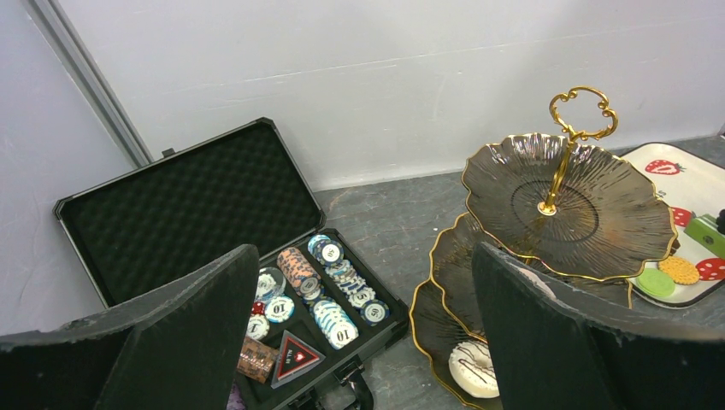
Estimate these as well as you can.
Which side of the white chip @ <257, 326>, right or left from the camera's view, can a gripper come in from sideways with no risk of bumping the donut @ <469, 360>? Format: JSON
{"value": "left"}
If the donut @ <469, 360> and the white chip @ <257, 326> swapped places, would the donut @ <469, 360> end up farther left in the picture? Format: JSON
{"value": "yes"}
